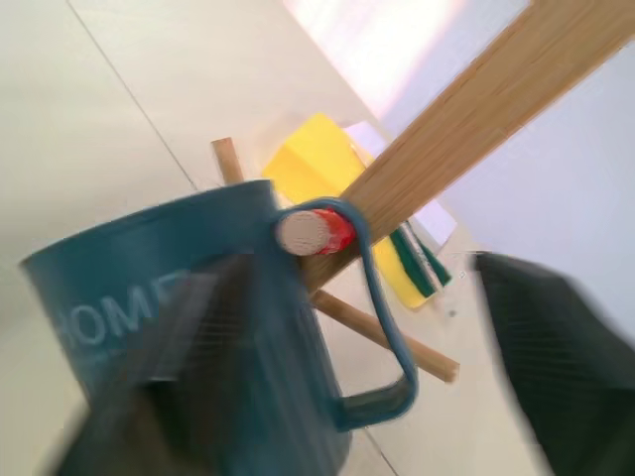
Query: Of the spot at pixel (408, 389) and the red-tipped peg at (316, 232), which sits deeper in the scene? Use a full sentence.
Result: Given the spot at pixel (408, 389) and the red-tipped peg at (316, 232), the farther one from the lens is the spot at pixel (408, 389).
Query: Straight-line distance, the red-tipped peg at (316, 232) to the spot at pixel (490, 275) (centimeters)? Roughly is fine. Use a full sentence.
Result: The spot at pixel (490, 275) lies at a distance from the red-tipped peg at (316, 232) of about 5 centimeters.
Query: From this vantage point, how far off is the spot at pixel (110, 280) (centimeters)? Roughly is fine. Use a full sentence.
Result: The camera sees the spot at pixel (110, 280) at a depth of 9 centimeters.
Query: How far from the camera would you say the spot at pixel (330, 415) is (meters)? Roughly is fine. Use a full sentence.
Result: The z-distance from the camera to the spot at pixel (330, 415) is 0.13 meters.
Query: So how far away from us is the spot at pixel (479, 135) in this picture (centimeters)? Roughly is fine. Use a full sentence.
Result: The camera sees the spot at pixel (479, 135) at a depth of 11 centimeters.
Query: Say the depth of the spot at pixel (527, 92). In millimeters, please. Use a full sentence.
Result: The distance between the lens and the spot at pixel (527, 92) is 103 millimeters.
